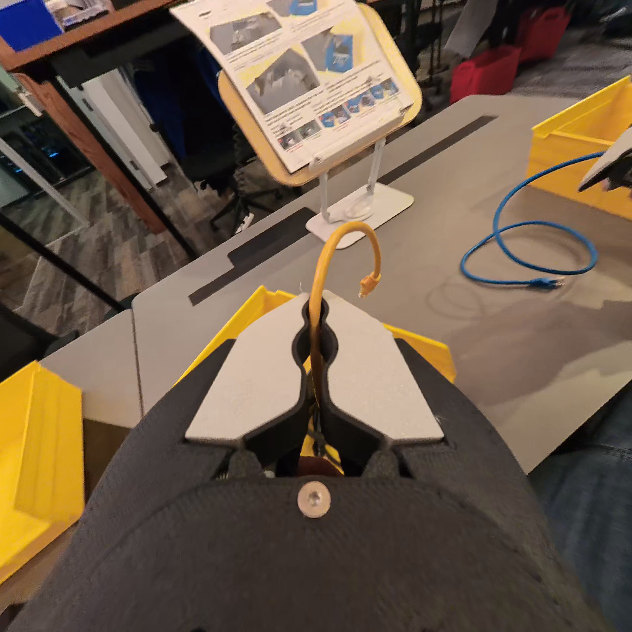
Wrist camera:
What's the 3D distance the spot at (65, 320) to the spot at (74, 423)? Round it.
2.2m.
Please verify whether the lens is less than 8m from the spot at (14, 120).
Yes.
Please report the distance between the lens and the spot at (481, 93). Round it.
2.2m.
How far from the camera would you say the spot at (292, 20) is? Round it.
0.5m.
